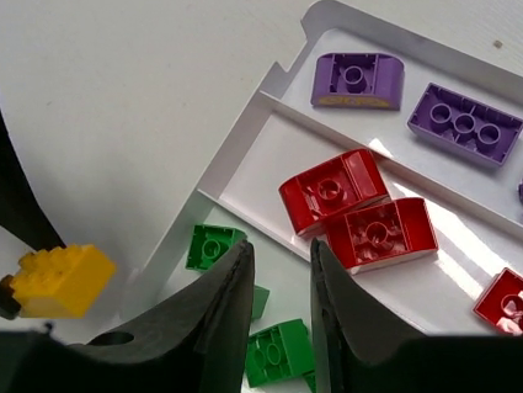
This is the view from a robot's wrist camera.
Prompt: In the photo, is the yellow lego near column 59, row 282 right or left of the purple lego near column 366, row 80?
Response: left

Prompt: camera-relative depth of the yellow lego near column 59, row 282 versus the purple lego near column 366, row 80: farther or closer?
Response: closer

Prompt: Does the yellow lego near column 59, row 282 come in narrower than 54 mm?
Response: yes

Prompt: Is the purple lego near column 366, row 80 too wide relative to a 23 mm gripper opening?
Response: yes

